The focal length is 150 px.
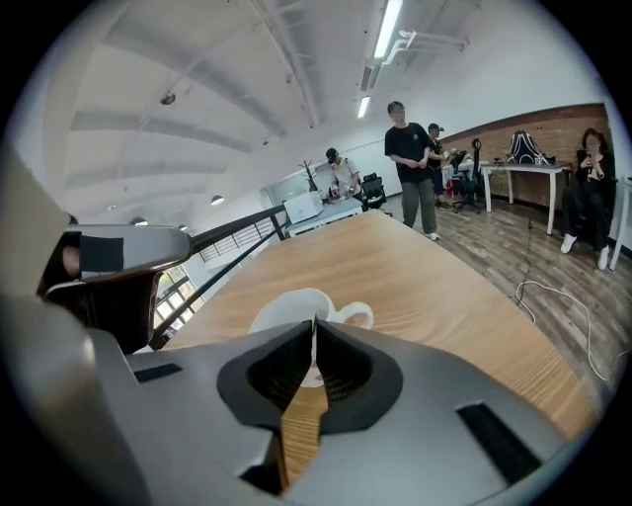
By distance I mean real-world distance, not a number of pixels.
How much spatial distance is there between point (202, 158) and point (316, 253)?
5.388 metres

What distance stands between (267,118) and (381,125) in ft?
11.846

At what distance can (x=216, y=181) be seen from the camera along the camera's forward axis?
516.4 cm

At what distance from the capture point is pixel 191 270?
617.0 centimetres

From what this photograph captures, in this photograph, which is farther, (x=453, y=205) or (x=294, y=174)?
(x=294, y=174)

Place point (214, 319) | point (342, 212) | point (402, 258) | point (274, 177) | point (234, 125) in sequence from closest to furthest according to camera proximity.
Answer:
point (402, 258) < point (214, 319) < point (342, 212) < point (234, 125) < point (274, 177)

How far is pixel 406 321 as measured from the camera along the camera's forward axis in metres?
0.219

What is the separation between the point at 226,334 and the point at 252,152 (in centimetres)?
627.6

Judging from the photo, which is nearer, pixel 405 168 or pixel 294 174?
pixel 405 168

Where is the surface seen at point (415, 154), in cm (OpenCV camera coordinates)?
(118.1, -115.4, 142.2)

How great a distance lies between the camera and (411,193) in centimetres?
167.4

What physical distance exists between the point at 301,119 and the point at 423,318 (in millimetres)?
5391

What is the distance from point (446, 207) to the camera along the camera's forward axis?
2231 mm

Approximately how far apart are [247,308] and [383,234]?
551 millimetres

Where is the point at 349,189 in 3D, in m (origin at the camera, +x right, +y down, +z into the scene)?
(0.466, -0.891, 2.052)

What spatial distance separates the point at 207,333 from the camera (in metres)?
0.394

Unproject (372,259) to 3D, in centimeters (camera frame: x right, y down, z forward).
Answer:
(16.5, 2.6, 42.6)

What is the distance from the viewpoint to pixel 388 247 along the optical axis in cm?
44.5

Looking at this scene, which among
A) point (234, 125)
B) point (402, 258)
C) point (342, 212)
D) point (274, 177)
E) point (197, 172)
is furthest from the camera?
point (274, 177)

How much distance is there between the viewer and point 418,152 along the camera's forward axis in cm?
140.4

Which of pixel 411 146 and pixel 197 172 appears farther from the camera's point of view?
pixel 197 172

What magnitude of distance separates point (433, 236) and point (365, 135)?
4396mm

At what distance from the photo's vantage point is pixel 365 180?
10.140 ft
